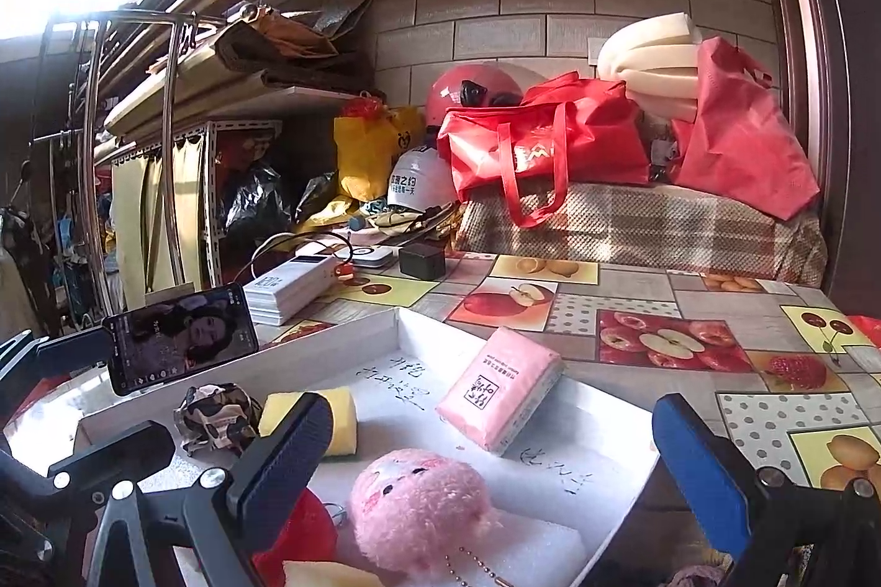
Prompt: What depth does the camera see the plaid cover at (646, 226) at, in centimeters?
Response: About 66.0 centimeters.

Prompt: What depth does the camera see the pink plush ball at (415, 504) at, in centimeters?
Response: About 12.9 centimeters.

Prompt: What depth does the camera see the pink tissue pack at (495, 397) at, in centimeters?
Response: About 22.0 centimeters.

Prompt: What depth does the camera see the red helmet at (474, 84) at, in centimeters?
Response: About 78.8 centimeters.

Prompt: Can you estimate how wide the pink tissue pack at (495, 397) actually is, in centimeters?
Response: About 7.0 centimeters.

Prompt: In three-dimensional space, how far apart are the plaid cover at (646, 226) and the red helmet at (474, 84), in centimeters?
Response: About 49.5 centimeters.

